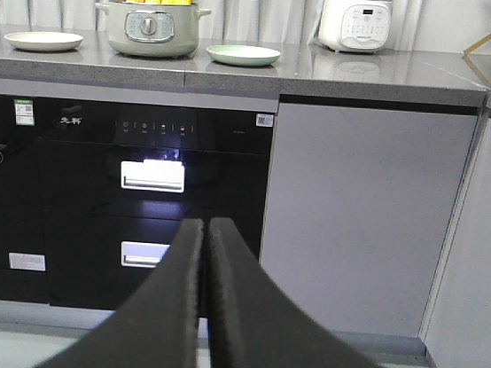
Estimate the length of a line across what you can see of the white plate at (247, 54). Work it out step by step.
Actual size ≈ 17.7 cm
Edge pixels: (208, 52), (278, 57)
Apparent size = √((278 - 208)² + (57 - 52)²) = 70 px
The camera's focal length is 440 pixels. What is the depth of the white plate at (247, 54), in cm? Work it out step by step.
Depth = focal length × actual size / apparent size = 440 × 17.7 / 70 = 111.3 cm
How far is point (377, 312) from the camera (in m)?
1.234
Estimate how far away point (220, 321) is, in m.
0.080
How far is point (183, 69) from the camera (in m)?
1.036
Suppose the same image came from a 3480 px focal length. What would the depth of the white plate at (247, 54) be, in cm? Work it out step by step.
Depth = focal length × actual size / apparent size = 3480 × 17.7 / 70 = 879.9 cm
